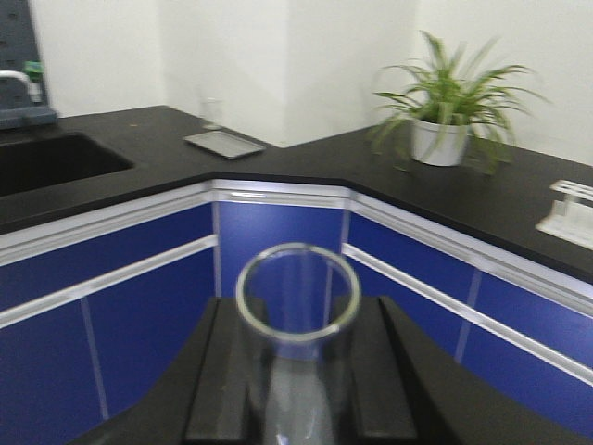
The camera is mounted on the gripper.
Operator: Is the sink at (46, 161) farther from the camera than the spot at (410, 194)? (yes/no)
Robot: yes
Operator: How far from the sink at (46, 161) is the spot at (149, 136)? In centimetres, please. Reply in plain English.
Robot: The sink at (46, 161) lies at a distance from the spot at (149, 136) of about 31.7 centimetres.
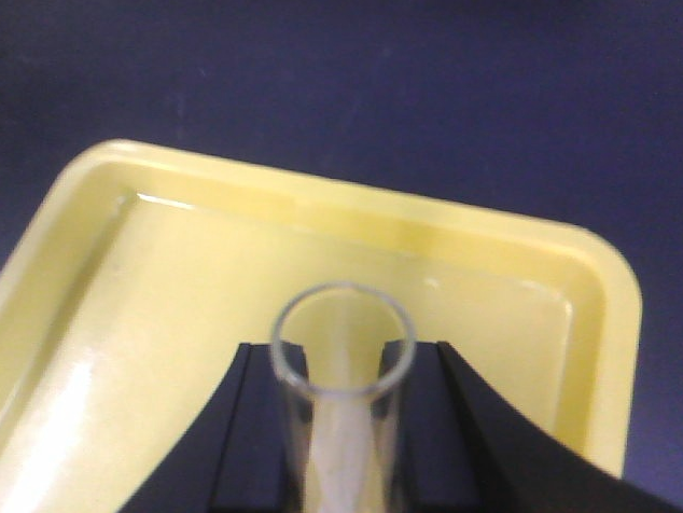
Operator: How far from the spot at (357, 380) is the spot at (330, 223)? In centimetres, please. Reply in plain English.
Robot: The spot at (357, 380) lies at a distance from the spot at (330, 223) of about 16.5 centimetres.
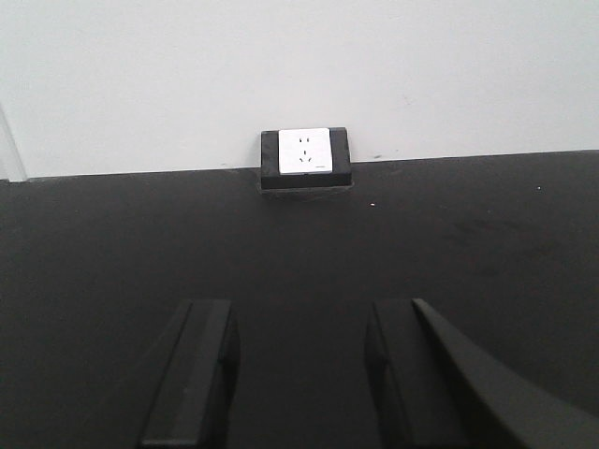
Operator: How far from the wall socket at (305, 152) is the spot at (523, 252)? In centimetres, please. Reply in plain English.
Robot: The wall socket at (305, 152) lies at a distance from the spot at (523, 252) of about 35.2 centimetres.
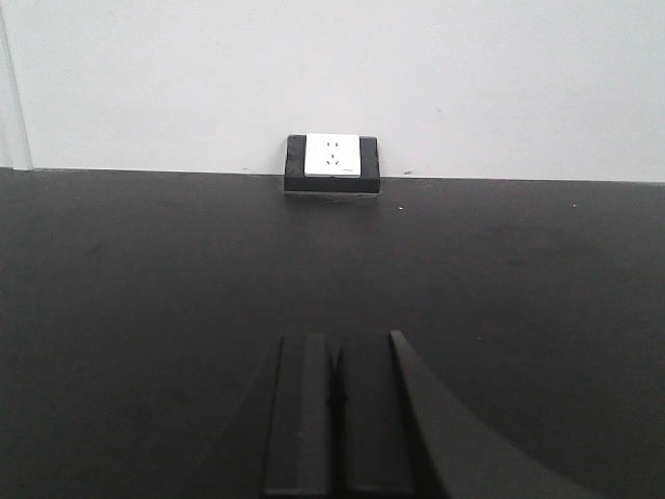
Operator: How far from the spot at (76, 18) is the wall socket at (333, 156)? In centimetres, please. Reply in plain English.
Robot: The spot at (76, 18) lies at a distance from the wall socket at (333, 156) of about 43.2 centimetres.
